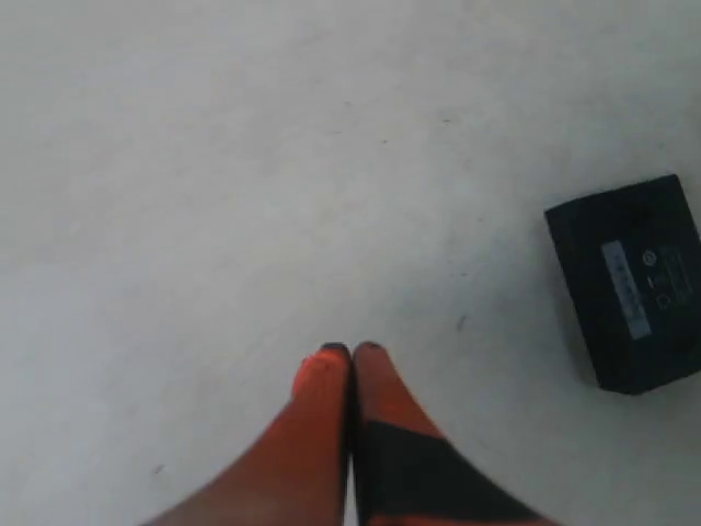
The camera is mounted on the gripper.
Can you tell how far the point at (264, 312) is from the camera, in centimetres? I'd estimate 22.2 cm.
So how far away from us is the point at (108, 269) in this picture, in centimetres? Roughly 21.6 cm.
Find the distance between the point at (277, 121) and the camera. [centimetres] 24.2 cm or so.
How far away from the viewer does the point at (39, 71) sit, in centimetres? Maybe 23.0 cm.
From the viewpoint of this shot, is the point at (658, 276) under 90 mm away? No
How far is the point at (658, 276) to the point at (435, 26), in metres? Roughly 0.152 m.
